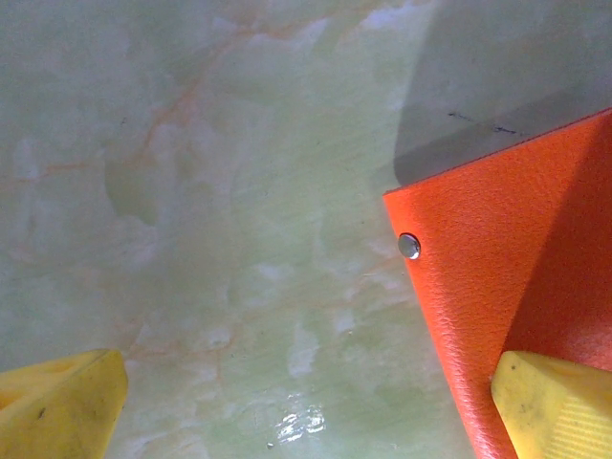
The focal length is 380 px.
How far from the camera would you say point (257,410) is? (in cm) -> around 10.5 cm
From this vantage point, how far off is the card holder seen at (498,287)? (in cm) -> around 8.7 cm
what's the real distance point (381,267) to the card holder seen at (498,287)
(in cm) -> around 2.9 cm
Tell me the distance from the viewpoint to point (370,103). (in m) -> around 0.099 m
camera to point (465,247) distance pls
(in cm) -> around 8.7 cm
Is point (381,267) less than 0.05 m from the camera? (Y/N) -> N
